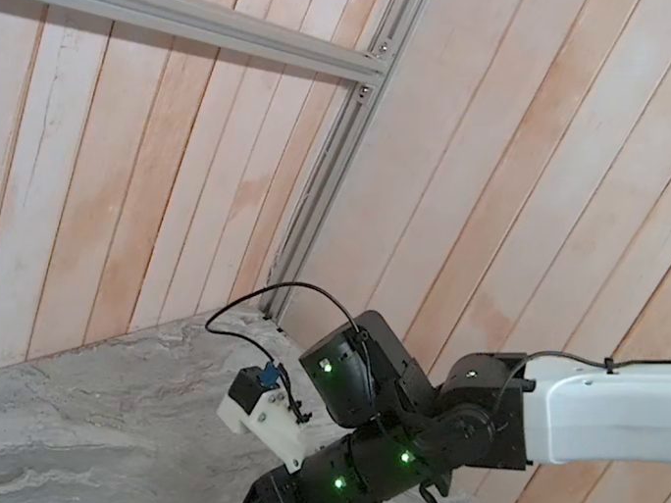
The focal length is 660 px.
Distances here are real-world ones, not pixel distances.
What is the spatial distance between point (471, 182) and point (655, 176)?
8.86 inches

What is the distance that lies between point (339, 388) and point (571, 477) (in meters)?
0.512

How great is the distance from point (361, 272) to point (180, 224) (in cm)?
30.0

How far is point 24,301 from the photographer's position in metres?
0.640

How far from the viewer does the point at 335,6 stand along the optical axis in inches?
31.86

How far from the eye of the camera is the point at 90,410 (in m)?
0.661

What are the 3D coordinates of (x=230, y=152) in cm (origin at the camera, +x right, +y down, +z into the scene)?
(-12.6, -11.1, 79.0)

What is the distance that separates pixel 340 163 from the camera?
948mm

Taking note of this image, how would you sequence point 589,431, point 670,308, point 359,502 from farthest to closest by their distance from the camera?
point 670,308
point 359,502
point 589,431

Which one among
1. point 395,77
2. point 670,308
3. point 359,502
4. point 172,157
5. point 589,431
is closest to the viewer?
point 589,431

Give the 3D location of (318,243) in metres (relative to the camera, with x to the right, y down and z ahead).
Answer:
(-0.025, -0.011, 1.000)

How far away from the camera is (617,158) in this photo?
31.34 inches

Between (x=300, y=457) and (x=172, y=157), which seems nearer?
(x=300, y=457)

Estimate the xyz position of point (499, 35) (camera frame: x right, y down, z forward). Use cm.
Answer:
(21.4, -26.2, 84.9)

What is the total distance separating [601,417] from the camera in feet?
1.437

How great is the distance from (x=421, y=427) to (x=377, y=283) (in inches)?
19.46

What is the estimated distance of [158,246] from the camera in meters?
0.765

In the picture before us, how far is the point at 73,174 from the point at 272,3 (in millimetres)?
277

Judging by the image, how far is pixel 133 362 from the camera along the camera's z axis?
750 millimetres

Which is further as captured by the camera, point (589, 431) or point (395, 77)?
point (395, 77)

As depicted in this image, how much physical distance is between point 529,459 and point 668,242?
44.3cm

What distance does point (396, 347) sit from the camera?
50.7cm

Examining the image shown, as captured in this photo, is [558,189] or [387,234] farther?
[387,234]
